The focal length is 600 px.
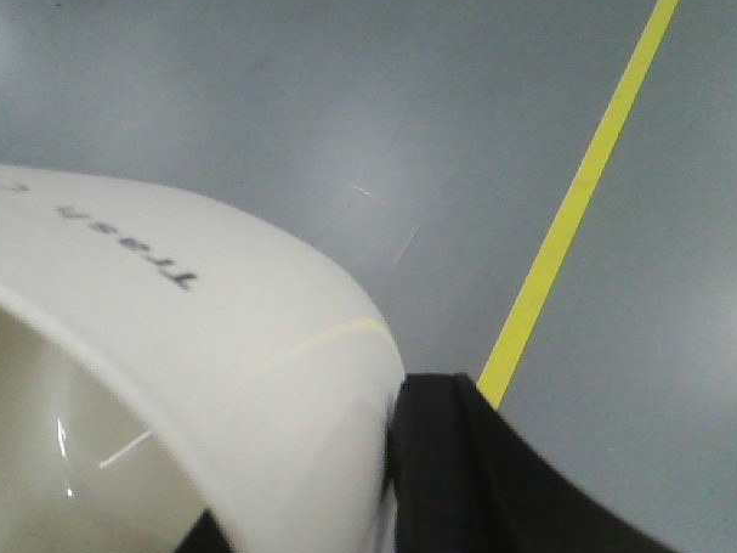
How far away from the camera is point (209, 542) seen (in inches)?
2.98

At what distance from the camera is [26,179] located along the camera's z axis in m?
0.100

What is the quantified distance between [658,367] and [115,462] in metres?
1.235

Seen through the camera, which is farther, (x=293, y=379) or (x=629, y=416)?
(x=629, y=416)

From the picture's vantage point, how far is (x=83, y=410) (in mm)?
157

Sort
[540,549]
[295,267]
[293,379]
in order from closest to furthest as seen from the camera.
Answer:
[540,549], [293,379], [295,267]

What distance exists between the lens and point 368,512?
96 mm

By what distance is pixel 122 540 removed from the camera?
6.08 inches

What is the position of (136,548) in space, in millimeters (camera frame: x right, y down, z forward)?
(-58, 68, 154)

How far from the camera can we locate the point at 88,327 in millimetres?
70

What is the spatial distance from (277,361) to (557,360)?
1198 mm

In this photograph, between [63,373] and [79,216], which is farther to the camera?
[63,373]

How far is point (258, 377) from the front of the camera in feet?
0.277

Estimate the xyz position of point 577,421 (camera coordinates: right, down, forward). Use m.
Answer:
(0.405, 0.280, 1.181)

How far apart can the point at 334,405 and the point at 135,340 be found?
0.033 meters

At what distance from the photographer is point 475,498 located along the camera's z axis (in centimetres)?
8.4

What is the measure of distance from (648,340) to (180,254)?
4.215 feet

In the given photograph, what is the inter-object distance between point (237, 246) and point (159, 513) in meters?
0.085

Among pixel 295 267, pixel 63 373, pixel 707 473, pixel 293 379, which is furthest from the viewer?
pixel 707 473

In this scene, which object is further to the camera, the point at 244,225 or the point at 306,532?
the point at 244,225

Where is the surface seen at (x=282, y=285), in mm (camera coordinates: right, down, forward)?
(-15, 1, 106)

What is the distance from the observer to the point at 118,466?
15.9 cm
